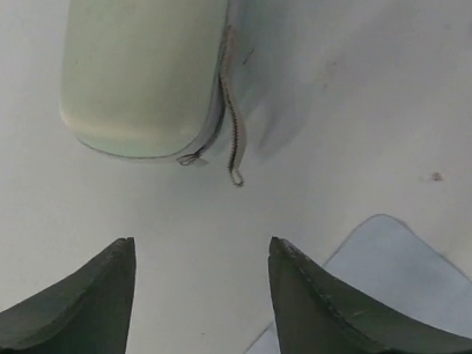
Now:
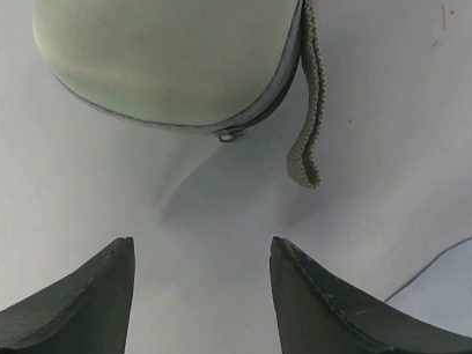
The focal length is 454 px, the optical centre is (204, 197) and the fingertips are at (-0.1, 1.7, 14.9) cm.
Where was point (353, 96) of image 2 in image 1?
[271, 127]
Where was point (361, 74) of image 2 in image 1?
[275, 112]
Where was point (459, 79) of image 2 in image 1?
[345, 107]
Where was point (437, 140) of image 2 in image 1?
[336, 150]
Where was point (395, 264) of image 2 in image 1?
[321, 239]
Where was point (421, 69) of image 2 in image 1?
[318, 104]
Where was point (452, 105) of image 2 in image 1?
[343, 125]
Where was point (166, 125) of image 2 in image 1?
[144, 158]
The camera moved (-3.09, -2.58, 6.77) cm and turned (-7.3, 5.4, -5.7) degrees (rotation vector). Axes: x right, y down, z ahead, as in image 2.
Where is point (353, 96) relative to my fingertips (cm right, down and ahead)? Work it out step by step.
Same point in image 1: (271, 127)
Lens distortion: small
Without the rotation = (271, 127) rotated by (7.3, -5.4, 5.7) degrees = (239, 72)
Disparity in x = 239 - 353 = -114 px
Pixels from centre = 239 - 204 = 35 px
Depth = (focal length * move right - pixels from centre * move ahead) / disparity = (454 * (-3.09) - 35 * 6.77) / (-114) = (-1402.86 - 236.95) / (-114) = -1639.81 / (-114) = 14.4 cm
Right of the camera = (x - centre x) * depth / focal length = (353 - 204) * 14.4 / 454 = 4.7 cm
Down from the camera = (y - centre y) * depth / focal length = (96 - 197) * 14.4 / 454 = -3.2 cm
From the fingertips = (right, down, depth) - fingertips = (4.7, -3.2, 14.4) - (-0.1, 1.7, 14.9) = (4.8, -4.9, -0.5) cm
Between the fingers? no
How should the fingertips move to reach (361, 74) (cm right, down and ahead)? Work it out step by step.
Same point in image 1: (275, 112)
Lens distortion: small
Without the rotation = (275, 112) rotated by (7.3, -5.4, 5.7) degrees = (244, 57)
Disparity in x = 244 - 361 = -117 px
Pixels from centre = 244 - 204 = 40 px
Depth = (focal length * move right - pixels from centre * move ahead) / disparity = (454 * (-3.09) - 40 * 6.77) / (-117) = (-1402.86 - 270.8) / (-117) = -1673.66 / (-117) = 14.3 cm
Right of the camera = (x - centre x) * depth / focal length = (361 - 204) * 14.3 / 454 = 4.9 cm
Down from the camera = (y - centre y) * depth / focal length = (74 - 197) * 14.3 / 454 = -3.9 cm
From the fingertips = (right, down, depth) - fingertips = (4.9, -3.9, 14.3) - (-0.1, 1.7, 14.9) = (5.0, -5.6, -0.6) cm
Between the fingers? no
